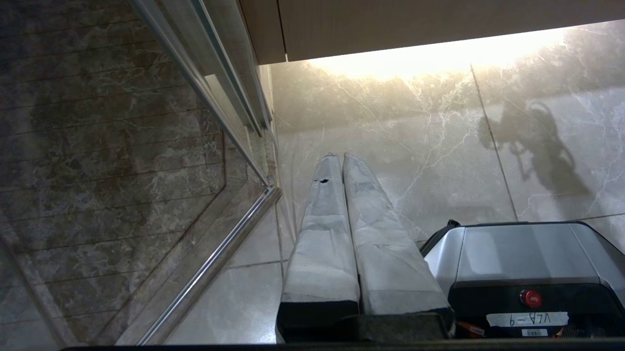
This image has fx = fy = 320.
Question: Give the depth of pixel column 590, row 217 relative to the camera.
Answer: ~27.9 centimetres.

